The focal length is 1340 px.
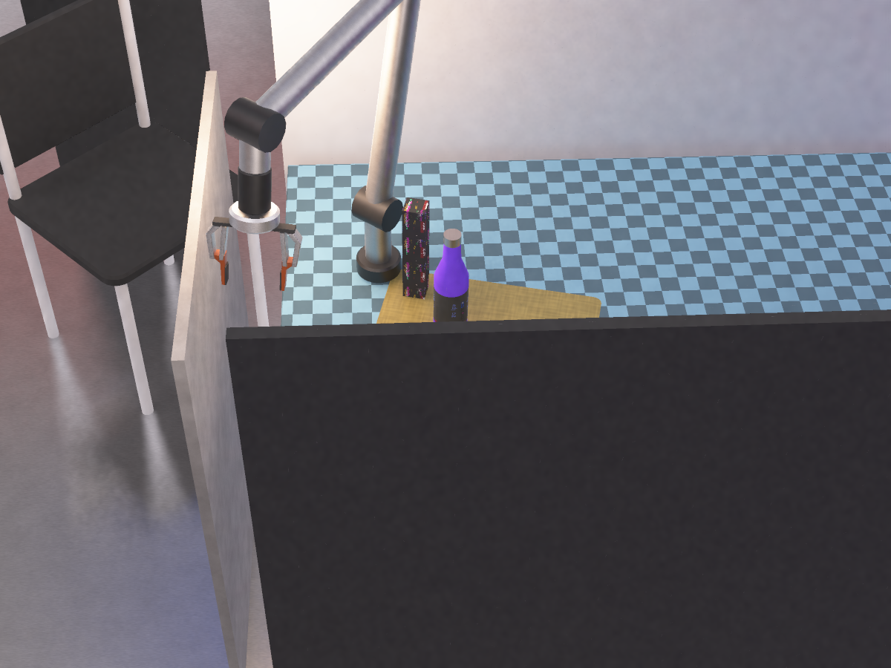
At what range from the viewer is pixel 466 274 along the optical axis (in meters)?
2.283

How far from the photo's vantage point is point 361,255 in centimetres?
247.9

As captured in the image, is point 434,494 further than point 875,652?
No

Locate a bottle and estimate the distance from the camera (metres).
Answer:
(451,281), 2.269 metres

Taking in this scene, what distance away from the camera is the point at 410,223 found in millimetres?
2325

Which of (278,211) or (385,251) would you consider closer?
(278,211)

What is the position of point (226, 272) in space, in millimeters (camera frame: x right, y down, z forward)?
(-351, -99, 2151)

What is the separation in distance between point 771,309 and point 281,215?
173.8 cm

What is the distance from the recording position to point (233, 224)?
2.082 m

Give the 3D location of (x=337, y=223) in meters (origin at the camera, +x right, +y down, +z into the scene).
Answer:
(-0.208, -0.213, 2.594)

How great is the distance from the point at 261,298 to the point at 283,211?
502 mm

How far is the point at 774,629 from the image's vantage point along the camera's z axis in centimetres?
215.9

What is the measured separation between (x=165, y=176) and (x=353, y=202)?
952mm

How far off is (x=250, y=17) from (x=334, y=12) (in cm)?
210.6

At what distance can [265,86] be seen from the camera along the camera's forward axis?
166.46 inches

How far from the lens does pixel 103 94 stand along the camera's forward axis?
3.172 metres

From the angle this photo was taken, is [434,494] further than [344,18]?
No

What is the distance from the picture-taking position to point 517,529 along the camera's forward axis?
1928 millimetres
